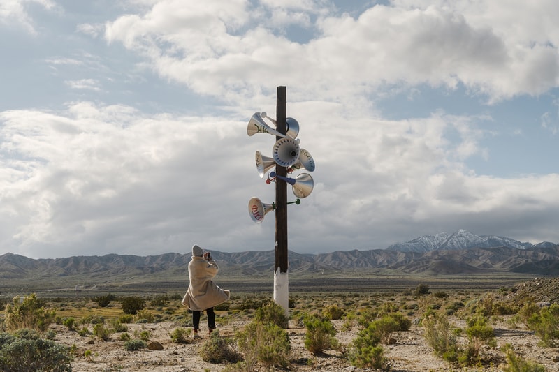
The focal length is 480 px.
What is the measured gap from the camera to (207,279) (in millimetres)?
13055

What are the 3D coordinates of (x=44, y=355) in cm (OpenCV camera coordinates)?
(-360, 260, 736)

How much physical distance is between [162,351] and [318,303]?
23.8 metres

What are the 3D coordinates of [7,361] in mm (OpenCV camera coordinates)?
(-4102, 2654, 7242)

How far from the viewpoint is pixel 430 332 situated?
9.49 metres

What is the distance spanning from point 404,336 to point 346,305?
69.6 ft

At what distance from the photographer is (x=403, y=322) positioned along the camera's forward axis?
556 inches

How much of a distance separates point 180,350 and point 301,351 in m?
2.84

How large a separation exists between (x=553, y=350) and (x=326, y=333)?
14.6 feet

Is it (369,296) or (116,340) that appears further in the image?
(369,296)

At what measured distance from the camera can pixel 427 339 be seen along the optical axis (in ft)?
31.4

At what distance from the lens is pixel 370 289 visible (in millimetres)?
77562

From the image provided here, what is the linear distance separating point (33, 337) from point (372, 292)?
61.0m

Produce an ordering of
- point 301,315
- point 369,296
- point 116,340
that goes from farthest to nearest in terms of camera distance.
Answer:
point 369,296, point 301,315, point 116,340

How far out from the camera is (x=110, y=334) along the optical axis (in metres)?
14.9

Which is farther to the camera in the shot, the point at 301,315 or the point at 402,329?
the point at 301,315

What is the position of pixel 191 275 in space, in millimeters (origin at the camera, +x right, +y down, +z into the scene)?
(-2436, 2465, 13242)

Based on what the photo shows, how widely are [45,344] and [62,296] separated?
61836 millimetres

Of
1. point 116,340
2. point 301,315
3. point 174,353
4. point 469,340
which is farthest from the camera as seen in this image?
point 301,315

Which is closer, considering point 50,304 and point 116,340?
point 116,340

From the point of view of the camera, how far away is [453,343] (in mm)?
9305

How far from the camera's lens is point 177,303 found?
124 ft

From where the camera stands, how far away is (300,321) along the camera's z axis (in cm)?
1644
